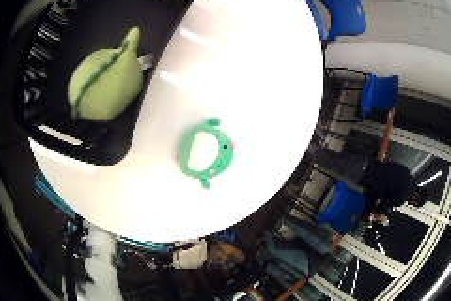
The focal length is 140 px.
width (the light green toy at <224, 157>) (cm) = 11.5
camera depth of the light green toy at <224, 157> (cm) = 30.3
